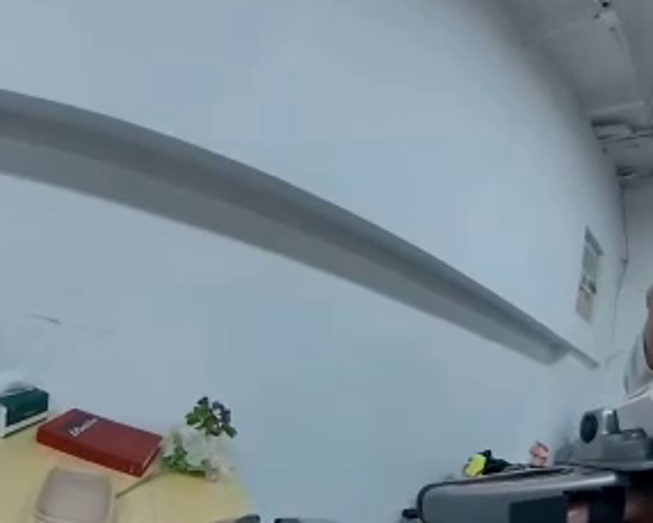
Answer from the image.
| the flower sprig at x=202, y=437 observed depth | 0.670 meters |
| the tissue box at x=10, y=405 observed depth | 0.468 meters |
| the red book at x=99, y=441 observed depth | 0.545 meters |
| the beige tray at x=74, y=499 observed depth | 0.330 meters |
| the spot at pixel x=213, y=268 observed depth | 0.918 meters |
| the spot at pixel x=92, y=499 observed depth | 0.350 meters |
